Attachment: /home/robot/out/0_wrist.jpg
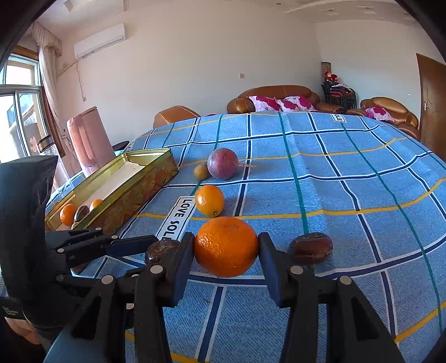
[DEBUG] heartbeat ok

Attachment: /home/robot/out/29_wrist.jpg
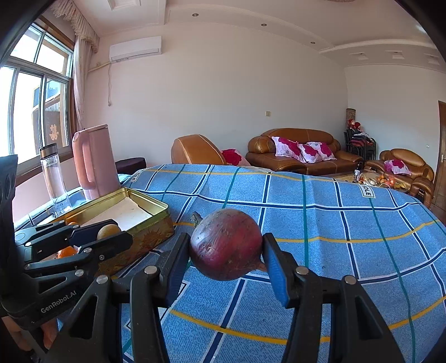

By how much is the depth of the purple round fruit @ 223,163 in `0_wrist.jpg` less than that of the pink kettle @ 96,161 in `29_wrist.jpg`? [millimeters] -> 132 millimetres
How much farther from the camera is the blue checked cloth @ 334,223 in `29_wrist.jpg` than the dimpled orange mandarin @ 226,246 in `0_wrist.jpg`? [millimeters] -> 152 millimetres
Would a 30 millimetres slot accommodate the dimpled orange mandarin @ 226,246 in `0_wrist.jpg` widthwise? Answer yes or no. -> no
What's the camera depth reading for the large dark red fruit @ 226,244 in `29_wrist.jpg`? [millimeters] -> approximately 95 millimetres
